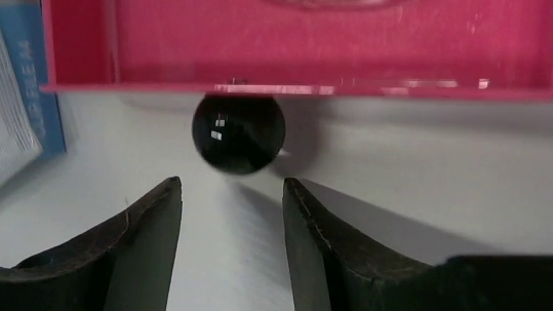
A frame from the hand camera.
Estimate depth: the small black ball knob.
119 mm
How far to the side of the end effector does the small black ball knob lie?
right 3 mm
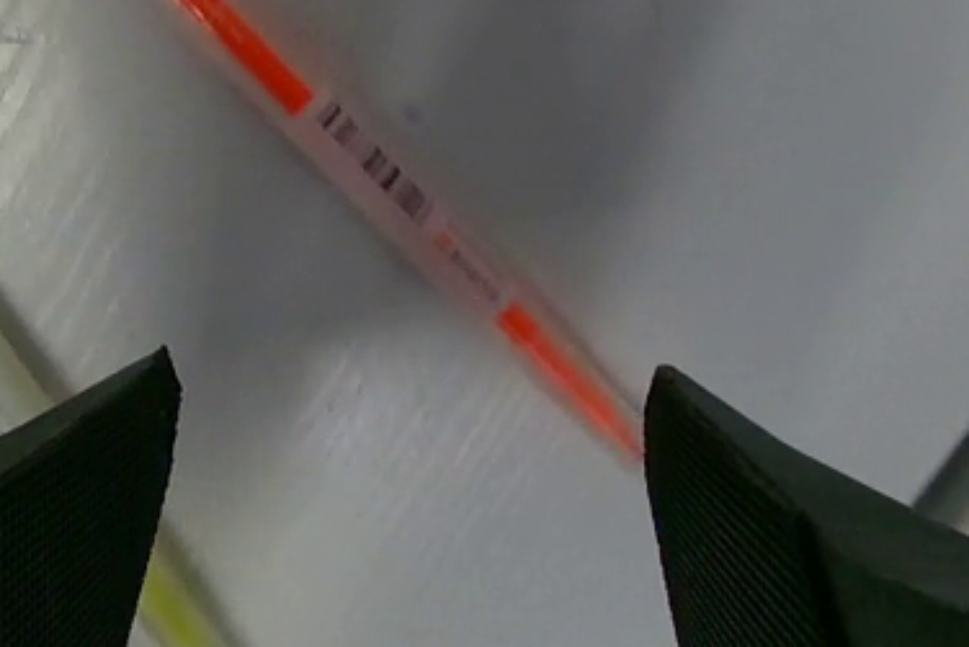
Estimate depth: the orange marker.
161 mm
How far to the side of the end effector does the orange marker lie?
left 16 mm
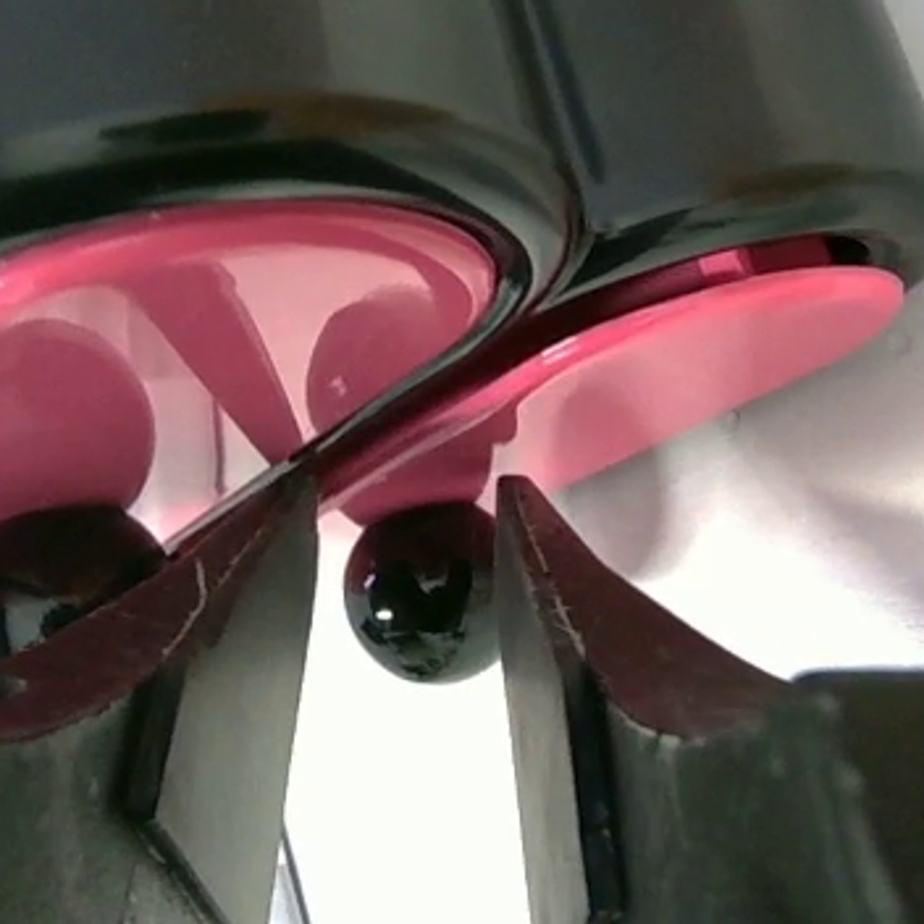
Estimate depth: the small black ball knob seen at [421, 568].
156 mm
